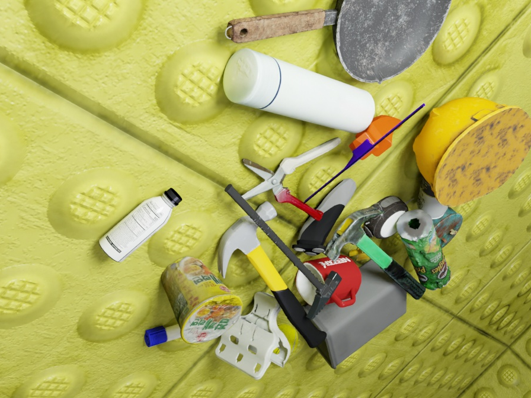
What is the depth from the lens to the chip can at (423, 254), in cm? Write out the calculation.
Edges: (408, 211), (442, 287)
Actual size across the line of sight: about 17.3 cm
Size in pixels = sqrt((442 - 408)^2 + (287 - 211)^2) = 83 px
Focal length: about 540 px
Distance from the camera = focal length * actual size / size in pixels = 540 * 17.3 / 83 = 112.6 cm
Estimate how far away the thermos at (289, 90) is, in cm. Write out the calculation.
Edges: (224, 68), (373, 118)
Actual size across the line of sight: about 20.8 cm
Size in pixels = sqrt((373 - 224)^2 + (118 - 68)^2) = 157 px
Distance from the camera = focal length * actual size / size in pixels = 540 * 20.8 / 157 = 71.5 cm
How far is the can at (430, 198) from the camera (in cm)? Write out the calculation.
Edges: (419, 178), (446, 210)
Actual size across the line of sight: about 8.6 cm
Size in pixels = sqrt((446 - 419)^2 + (210 - 178)^2) = 42 px
Distance from the camera = focal length * actual size / size in pixels = 540 * 8.6 / 42 = 110.6 cm
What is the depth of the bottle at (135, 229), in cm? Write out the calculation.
Edges: (106, 254), (177, 192)
Actual size across the line of sight: about 12.3 cm
Size in pixels = sqrt((177 - 106)^2 + (254 - 192)^2) = 94 px
Distance from the camera = focal length * actual size / size in pixels = 540 * 12.3 / 94 = 70.7 cm
